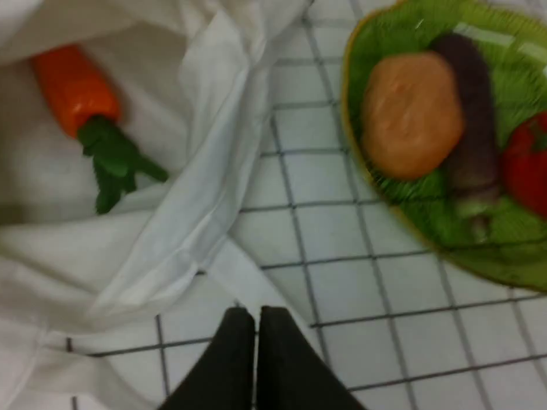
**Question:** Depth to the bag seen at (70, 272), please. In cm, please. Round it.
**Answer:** 28

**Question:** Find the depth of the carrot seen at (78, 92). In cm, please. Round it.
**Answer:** 31

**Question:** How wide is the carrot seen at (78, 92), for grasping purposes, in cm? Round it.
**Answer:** 4

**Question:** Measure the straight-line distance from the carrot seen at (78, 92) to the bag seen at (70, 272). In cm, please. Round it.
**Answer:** 11

